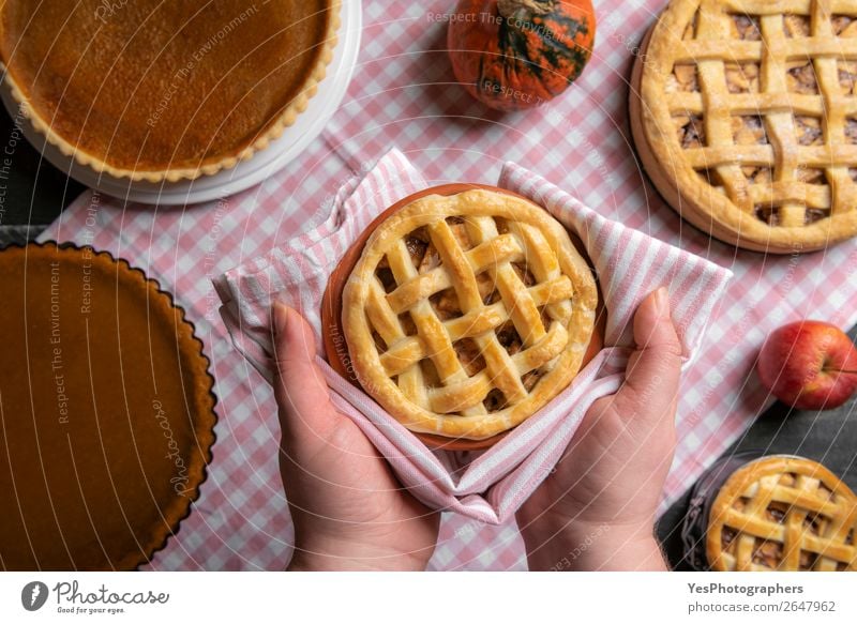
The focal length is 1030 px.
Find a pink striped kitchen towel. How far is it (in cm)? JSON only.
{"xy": [541, 431], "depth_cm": 48.9}
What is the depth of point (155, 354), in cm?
55.7
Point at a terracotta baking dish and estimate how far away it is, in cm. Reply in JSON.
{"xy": [349, 264], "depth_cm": 48.9}
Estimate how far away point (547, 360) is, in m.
0.477
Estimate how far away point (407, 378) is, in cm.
47.9
